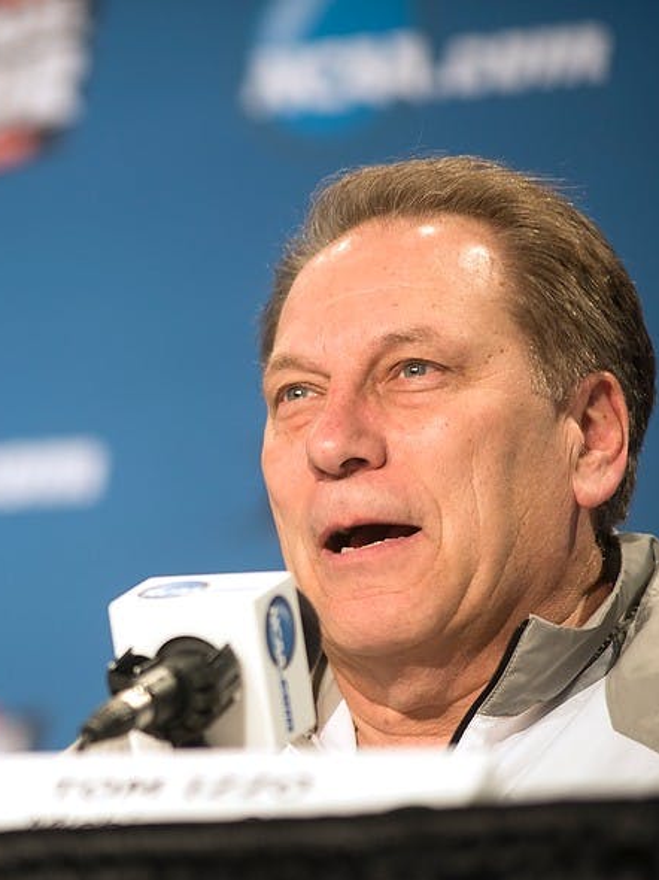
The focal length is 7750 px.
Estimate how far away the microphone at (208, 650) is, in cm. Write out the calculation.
Opposite edges: (83, 723), (317, 723)
Physical size across the line of sight ≈ 9.6 cm
Apparent size = 317 - 83 = 234 px
Distance = focal length · physical size / apparent size = 7750 · 9.6 / 234 = 317.9 cm
